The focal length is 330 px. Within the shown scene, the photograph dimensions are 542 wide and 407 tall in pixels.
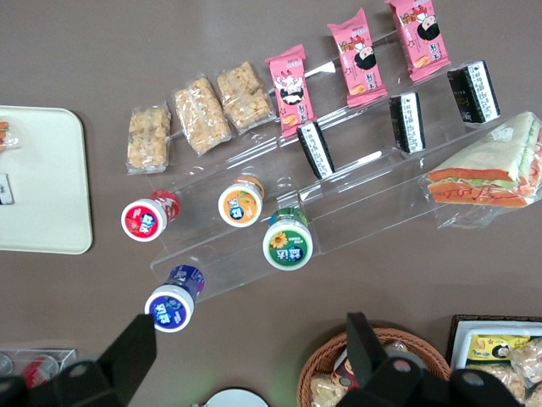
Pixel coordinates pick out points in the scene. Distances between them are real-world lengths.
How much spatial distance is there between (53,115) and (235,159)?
1.064ft

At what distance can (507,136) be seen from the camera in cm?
36.3

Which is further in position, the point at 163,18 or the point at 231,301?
the point at 231,301

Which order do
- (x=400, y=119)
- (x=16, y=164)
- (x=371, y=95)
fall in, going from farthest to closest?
(x=16, y=164)
(x=371, y=95)
(x=400, y=119)

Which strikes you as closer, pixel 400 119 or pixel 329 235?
pixel 400 119

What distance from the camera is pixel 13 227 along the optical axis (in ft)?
2.010

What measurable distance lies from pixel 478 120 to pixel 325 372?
1.680 ft

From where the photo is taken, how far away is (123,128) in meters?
0.565

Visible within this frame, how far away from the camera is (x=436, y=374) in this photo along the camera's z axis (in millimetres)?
606

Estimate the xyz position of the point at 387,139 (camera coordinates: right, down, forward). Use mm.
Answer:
(190, -109, 549)

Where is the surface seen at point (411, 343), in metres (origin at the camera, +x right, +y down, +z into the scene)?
(0.254, 0.260, 0.603)

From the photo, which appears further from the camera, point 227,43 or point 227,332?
point 227,332

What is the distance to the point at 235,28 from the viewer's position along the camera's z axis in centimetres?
52.0

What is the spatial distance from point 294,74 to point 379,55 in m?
0.154

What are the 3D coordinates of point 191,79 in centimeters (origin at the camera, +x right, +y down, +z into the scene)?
(-13.7, -20.7, 53.8)

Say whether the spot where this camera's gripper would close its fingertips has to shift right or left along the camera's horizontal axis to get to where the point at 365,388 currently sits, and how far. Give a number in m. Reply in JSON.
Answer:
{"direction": "right", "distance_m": 0.033}

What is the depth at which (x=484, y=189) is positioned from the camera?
0.344m

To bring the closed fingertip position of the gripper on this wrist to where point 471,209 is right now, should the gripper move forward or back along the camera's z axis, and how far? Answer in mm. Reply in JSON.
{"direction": "forward", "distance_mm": 209}

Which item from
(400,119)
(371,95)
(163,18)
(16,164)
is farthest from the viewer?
(16,164)

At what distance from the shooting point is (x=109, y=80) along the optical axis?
1.793 ft

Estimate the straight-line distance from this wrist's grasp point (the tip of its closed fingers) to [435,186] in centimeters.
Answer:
32.9

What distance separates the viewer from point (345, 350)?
0.617 metres

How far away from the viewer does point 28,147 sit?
57.6 centimetres

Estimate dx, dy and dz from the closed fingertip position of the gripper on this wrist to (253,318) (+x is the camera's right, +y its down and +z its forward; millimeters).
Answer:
(-32, 171, 484)

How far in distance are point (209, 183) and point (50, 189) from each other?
0.299 m

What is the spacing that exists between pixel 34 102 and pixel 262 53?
1.323ft

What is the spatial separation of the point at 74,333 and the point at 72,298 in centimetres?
8.2
